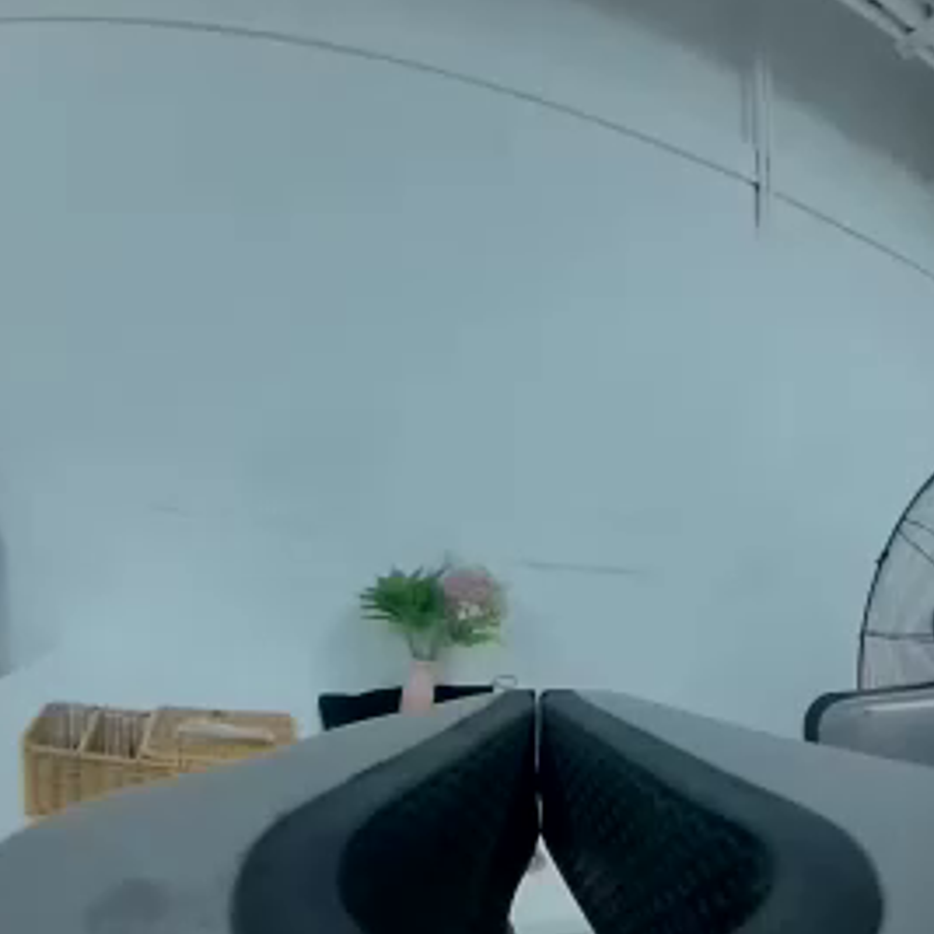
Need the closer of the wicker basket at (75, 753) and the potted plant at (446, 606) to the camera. Pretty sure it's the wicker basket.
